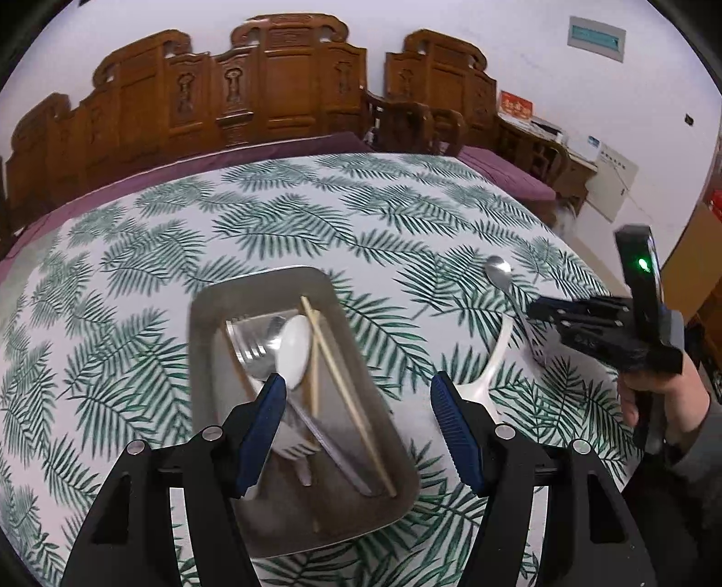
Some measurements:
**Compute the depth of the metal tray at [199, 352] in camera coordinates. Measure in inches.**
The camera is 7.6in from the metal tray at [199, 352].

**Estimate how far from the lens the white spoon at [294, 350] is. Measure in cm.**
It's about 22.4cm away.

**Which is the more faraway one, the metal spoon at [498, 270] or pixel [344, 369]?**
The metal spoon at [498, 270] lies farther out.

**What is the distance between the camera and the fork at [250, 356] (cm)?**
The camera is 22.7cm from the fork at [250, 356].

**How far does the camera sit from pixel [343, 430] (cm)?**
About 19.6cm from the camera.

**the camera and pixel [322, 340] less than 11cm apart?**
No.

